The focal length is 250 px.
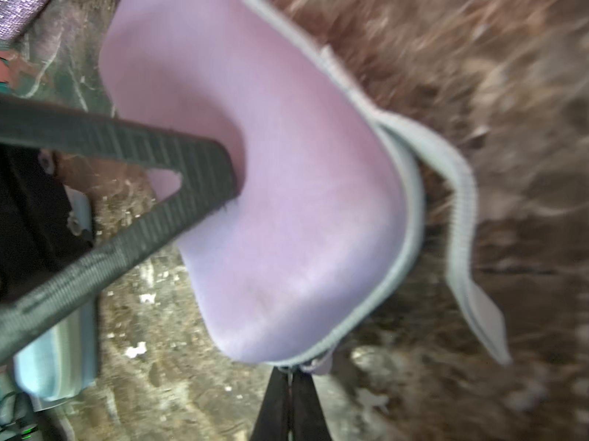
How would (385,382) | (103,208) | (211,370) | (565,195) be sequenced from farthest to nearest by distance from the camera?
(103,208) → (211,370) → (385,382) → (565,195)

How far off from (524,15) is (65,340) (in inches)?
12.40

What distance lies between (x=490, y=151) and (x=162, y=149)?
3.74 inches

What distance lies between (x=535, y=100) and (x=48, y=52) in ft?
1.523

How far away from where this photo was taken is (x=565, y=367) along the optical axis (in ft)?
0.220

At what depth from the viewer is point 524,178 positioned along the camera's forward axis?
0.072 metres

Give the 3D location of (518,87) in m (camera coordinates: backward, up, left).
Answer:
(-0.074, 0.036, -0.064)

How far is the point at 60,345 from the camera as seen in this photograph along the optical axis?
0.627ft

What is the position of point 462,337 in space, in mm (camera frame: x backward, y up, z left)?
(-79, -35, -53)

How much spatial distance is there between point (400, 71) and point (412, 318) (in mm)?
81

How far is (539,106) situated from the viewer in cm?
7.1

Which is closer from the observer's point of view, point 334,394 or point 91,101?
point 334,394

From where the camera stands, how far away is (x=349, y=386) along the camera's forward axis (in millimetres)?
98

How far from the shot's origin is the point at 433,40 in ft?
0.279

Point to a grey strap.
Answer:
(462, 213)

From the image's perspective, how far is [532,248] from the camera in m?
0.071

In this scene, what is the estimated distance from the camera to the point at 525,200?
72mm

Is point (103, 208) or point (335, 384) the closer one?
point (335, 384)
